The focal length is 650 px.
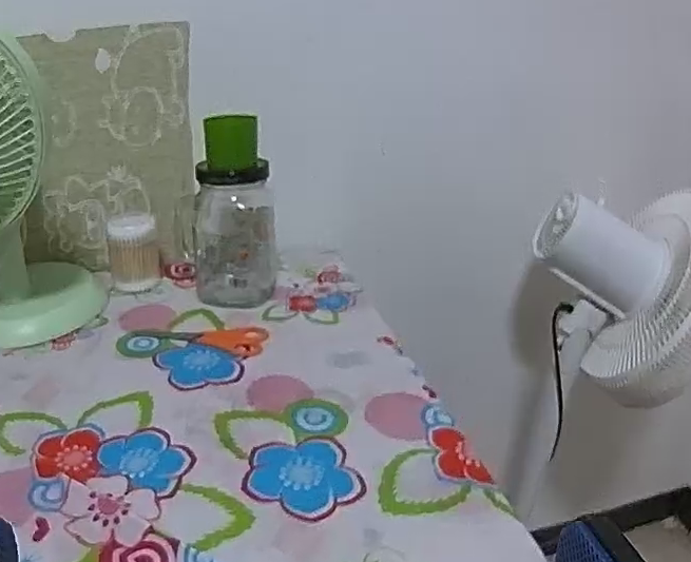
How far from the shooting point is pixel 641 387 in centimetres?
70.3

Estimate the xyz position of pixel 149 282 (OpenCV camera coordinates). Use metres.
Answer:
(-0.213, 0.000, 0.688)

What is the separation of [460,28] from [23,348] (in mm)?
608

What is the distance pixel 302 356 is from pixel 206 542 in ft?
0.75

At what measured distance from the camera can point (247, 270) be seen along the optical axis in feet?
2.09

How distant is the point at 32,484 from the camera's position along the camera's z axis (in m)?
0.39

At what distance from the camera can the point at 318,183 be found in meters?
0.78

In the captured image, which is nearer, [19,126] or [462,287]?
[19,126]

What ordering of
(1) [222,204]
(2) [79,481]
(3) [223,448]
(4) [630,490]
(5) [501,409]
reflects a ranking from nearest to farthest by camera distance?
(2) [79,481] < (3) [223,448] < (1) [222,204] < (5) [501,409] < (4) [630,490]

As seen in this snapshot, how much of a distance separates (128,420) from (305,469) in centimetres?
14.7

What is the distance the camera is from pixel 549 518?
3.845ft

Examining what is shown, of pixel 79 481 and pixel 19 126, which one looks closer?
pixel 79 481

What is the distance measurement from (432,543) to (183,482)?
0.551 feet

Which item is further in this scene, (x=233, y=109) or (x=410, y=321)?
(x=410, y=321)

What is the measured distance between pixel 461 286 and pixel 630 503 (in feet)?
2.42

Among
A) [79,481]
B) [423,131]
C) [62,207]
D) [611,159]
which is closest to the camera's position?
[79,481]

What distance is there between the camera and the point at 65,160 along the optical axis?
0.68 metres

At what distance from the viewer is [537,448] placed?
1.07 metres

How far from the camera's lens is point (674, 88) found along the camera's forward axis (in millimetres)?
852

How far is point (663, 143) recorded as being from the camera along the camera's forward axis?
2.907ft

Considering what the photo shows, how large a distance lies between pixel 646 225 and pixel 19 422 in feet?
2.47

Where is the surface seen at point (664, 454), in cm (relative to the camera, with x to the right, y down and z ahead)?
(66.8, 34.5, 119.9)

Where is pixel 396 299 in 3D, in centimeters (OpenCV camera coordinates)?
(6.8, 2.5, 86.8)
